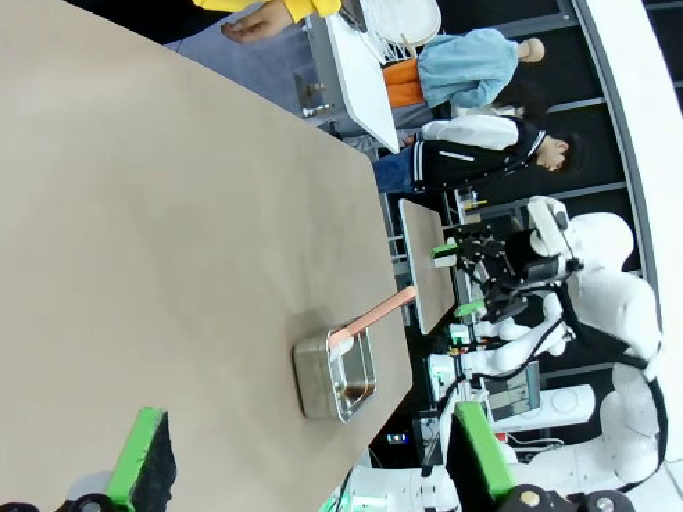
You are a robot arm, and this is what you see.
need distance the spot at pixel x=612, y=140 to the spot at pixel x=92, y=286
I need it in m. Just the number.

4.656

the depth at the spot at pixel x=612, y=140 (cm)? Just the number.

403.1

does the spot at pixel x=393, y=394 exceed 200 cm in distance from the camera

Nope.

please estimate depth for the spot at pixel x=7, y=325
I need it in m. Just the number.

0.271

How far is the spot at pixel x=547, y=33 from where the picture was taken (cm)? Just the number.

417.2

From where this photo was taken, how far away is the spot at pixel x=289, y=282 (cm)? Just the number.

68.2

